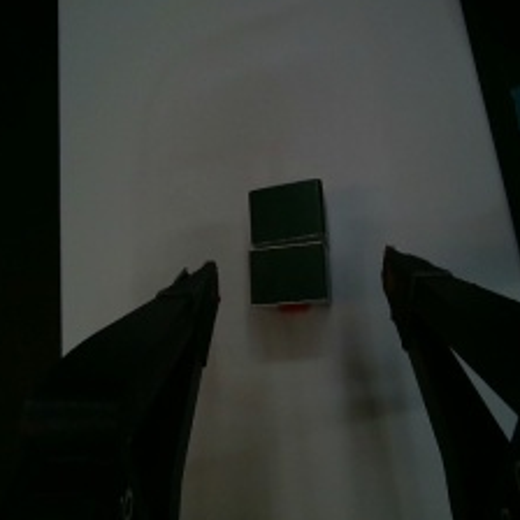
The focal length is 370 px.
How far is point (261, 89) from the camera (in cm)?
22.2
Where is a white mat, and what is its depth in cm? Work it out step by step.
Pixel: (261, 96)
Opposite edges: (61, 229), (511, 229)
Size in pixels = 511 − 61 = 450 px
Actual size ≈ 25.9 cm
Depth = focal length × actual size ÷ size in pixels = 370 × 25.9 ÷ 450 = 21.3 cm
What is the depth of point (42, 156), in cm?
24.3
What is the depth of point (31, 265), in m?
0.228
